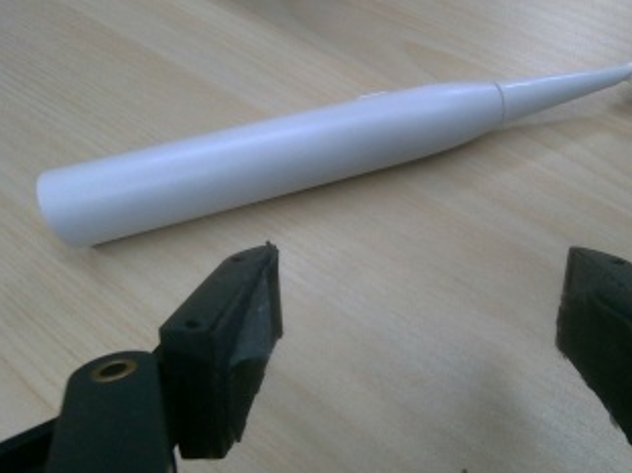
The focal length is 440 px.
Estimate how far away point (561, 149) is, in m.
0.17
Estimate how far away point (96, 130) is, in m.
0.17
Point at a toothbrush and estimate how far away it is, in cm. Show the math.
Location: (285, 153)
Opposite edges: (353, 102), (369, 171)
Apparent span = √((369 − 353)² + (171 − 102)²) = 71 px
True span ≈ 2.4 cm
Distance = focal length × true span / apparent span = 440 × 2.4 / 71 = 14.9 cm
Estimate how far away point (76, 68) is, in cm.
18.4
